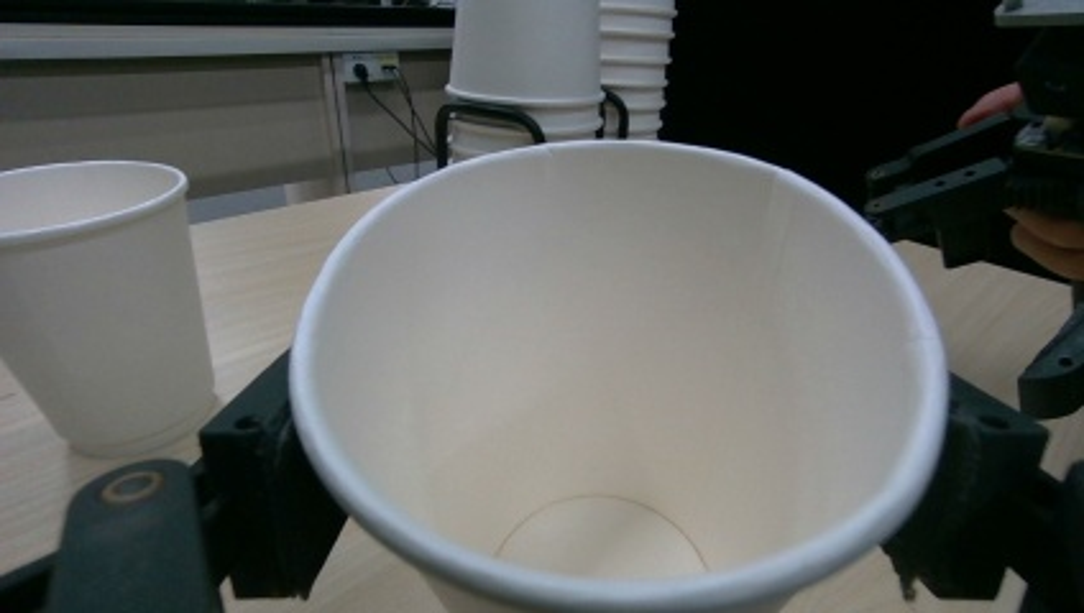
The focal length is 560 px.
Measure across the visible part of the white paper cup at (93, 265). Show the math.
Physical span ≈ 12.9 cm
Edge pixels: (79, 163), (119, 454)
Apparent span = √((119 - 79)² + (454 - 163)²) = 294 px
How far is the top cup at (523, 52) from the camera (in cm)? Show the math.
Physical span ≈ 7.6 cm
Edge pixels: (453, 52), (599, 52)
Apparent span = 599 - 453 = 146 px
Distance = focal length × physical span / apparent span = 560 × 7.6 / 146 = 29.2 cm
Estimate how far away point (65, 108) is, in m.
1.25
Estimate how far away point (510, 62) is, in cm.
27.3
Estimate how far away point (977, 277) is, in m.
0.42
